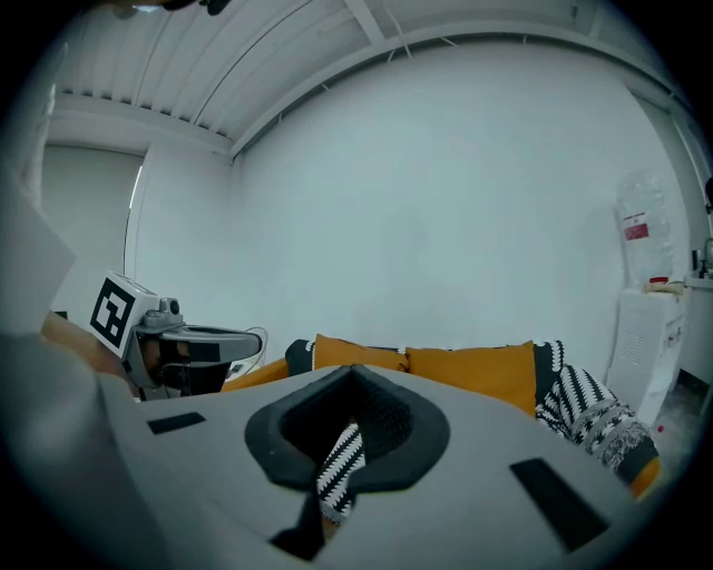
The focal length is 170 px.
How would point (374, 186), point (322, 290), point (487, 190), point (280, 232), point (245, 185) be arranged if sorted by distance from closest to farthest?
point (487, 190) < point (374, 186) < point (322, 290) < point (280, 232) < point (245, 185)

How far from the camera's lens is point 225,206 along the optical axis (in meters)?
1.434

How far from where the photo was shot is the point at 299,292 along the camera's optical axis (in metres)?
1.095

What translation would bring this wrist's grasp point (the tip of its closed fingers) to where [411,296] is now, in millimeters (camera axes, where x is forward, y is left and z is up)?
(688, -270, -24)

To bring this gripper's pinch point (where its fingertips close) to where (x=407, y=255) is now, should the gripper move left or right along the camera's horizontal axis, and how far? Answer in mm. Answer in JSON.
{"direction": "right", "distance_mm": 249}

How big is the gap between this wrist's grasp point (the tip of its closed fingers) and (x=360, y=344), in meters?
0.863

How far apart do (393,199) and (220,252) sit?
1621 mm

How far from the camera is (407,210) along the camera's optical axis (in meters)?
0.791

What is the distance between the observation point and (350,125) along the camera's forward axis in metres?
0.910

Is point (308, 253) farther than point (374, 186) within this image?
Yes

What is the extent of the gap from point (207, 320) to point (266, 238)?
92.0 cm

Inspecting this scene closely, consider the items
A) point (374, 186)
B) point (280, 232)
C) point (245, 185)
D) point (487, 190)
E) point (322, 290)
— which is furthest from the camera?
point (245, 185)

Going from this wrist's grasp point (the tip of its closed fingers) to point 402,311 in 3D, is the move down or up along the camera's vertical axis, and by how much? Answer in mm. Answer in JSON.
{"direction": "down", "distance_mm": 97}

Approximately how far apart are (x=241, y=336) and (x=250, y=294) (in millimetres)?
1450

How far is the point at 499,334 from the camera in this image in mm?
612

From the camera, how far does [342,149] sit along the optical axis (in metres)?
0.938

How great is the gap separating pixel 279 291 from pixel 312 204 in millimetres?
659

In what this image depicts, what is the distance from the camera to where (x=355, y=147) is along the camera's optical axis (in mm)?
899

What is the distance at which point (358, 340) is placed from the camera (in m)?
0.919

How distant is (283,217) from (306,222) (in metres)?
0.247

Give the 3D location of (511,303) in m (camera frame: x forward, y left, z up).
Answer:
(0.589, -0.679, -0.099)

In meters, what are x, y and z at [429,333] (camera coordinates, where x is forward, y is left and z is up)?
(0.758, -0.346, -0.253)

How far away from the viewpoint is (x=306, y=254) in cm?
105.8

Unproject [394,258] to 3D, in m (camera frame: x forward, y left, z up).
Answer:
(0.825, -0.187, 0.110)

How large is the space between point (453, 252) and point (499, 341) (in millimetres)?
463

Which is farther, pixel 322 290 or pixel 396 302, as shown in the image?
pixel 322 290

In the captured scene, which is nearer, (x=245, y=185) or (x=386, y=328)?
(x=386, y=328)
